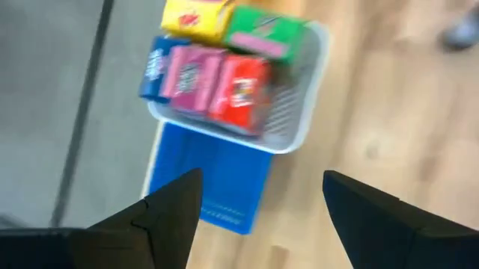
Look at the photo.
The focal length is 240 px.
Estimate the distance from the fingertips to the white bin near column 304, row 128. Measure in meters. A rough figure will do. 0.16 meters
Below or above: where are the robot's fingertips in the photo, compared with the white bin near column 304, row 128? below
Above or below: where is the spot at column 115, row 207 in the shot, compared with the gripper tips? below
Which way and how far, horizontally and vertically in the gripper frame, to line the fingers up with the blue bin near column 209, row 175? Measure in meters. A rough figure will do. left: 0.06 meters; down: 0.13 meters
